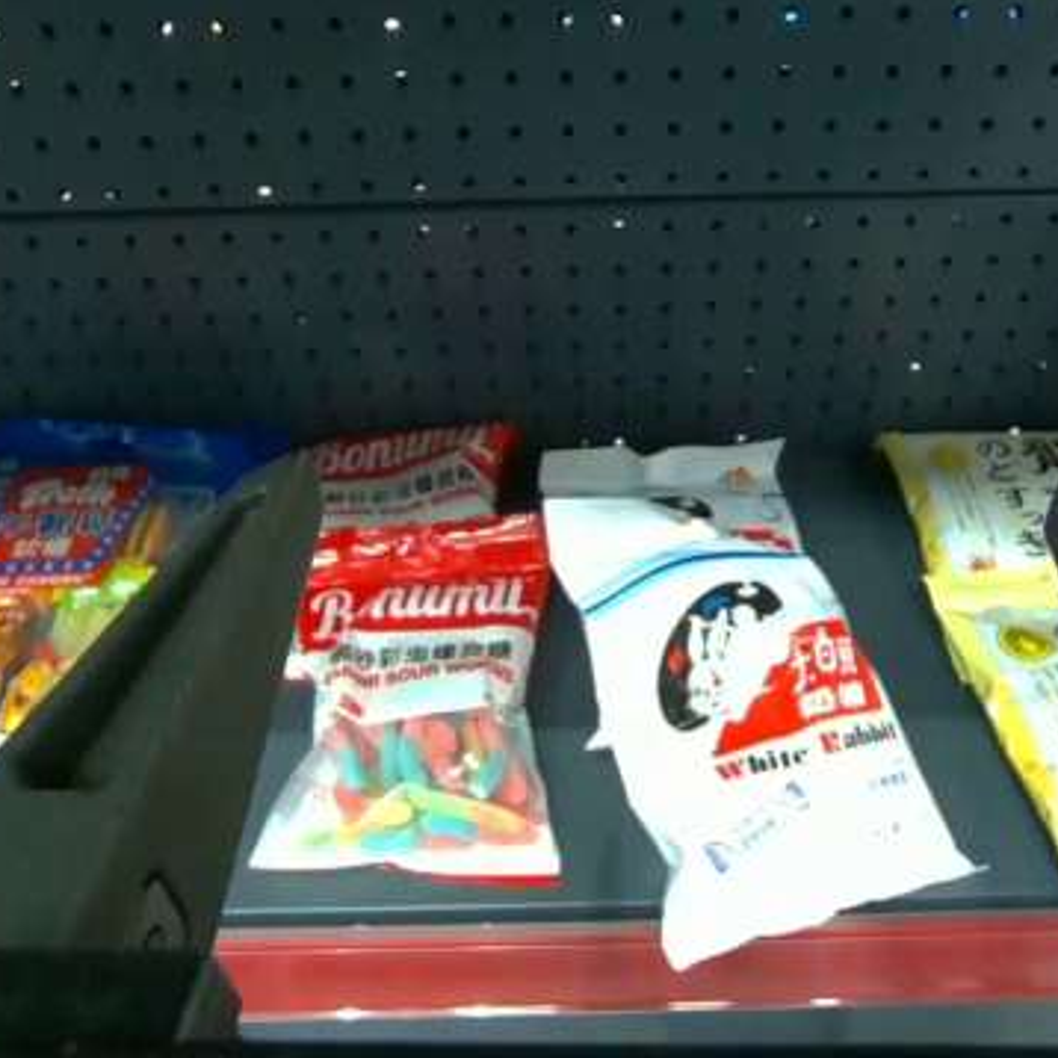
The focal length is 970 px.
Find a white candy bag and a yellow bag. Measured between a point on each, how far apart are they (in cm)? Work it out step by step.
White candy bag: at (781, 802), depth ≈ 39.2 cm
Yellow bag: at (1012, 630), depth ≈ 47.6 cm
Gap across the image ≈ 14.3 cm
Depth gap = 47.6 − 39.2 = 8.4 cm
Straight-line distance = √(gap across the image² + depth gap²) = √(14.3² + 8.4²) = 16.6 cm
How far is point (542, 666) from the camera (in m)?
0.479
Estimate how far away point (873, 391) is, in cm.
57.0
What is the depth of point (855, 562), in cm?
53.1
